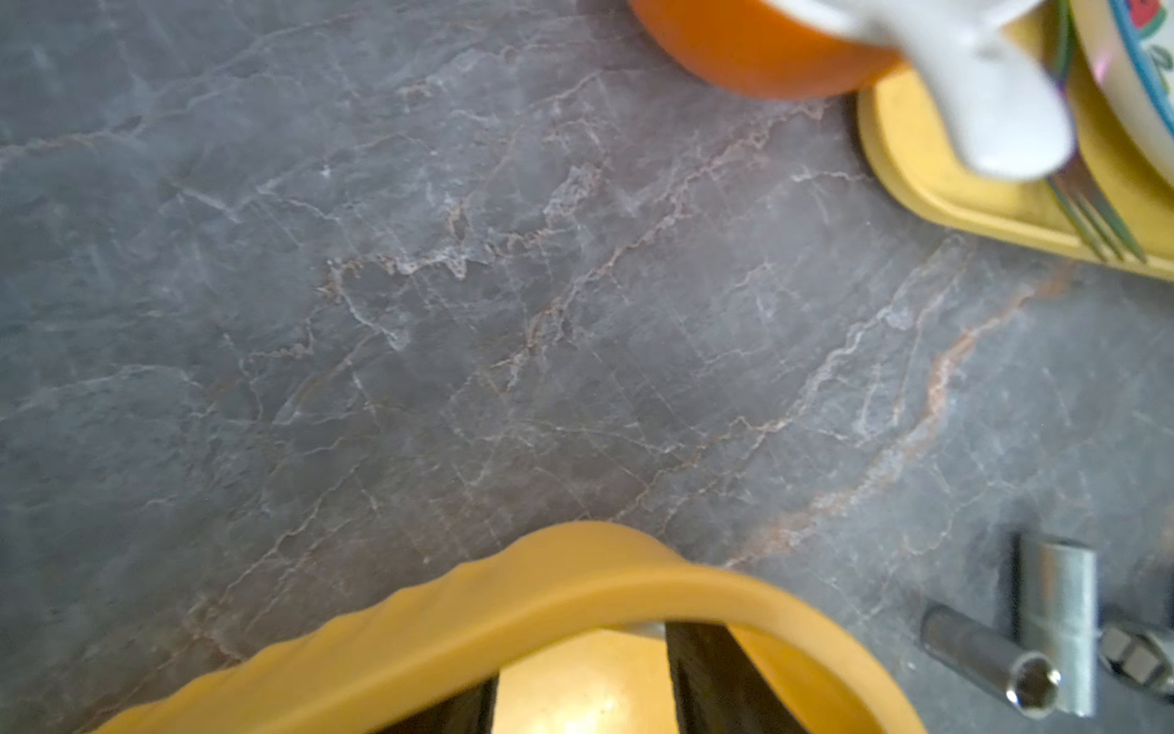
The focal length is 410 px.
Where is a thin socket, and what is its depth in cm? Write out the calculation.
Location: (1017, 674)
Edges: (975, 685), (1004, 637)
Size in pixels = √((1004 − 975)² + (685 − 637)²) = 56 px
Actual size ≈ 1.6 cm
Distance = focal length × actual size ÷ size in pixels = 410 × 1.6 ÷ 56 = 11.7 cm
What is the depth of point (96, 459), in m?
0.10
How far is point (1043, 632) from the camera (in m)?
0.13
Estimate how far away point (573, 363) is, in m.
0.12
